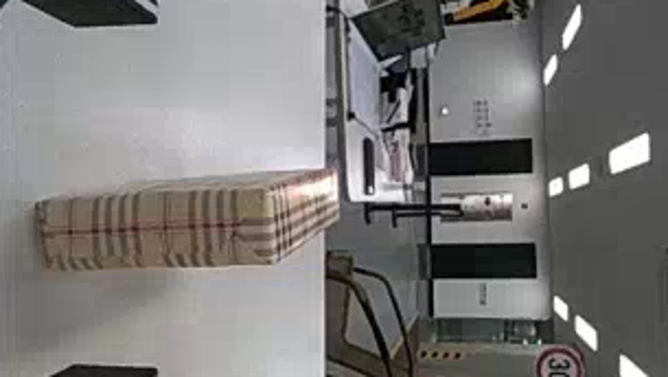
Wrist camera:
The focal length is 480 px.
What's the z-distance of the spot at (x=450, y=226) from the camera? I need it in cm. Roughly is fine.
Somewhere near 969 cm.
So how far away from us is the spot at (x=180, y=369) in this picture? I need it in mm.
Roughly 308 mm.
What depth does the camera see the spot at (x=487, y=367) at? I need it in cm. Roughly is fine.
731 cm, roughly.
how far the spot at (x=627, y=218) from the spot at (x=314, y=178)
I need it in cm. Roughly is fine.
Around 558 cm, point to point.
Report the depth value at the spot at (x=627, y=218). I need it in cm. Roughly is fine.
481 cm, roughly.
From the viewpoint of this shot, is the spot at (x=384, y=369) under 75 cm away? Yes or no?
no
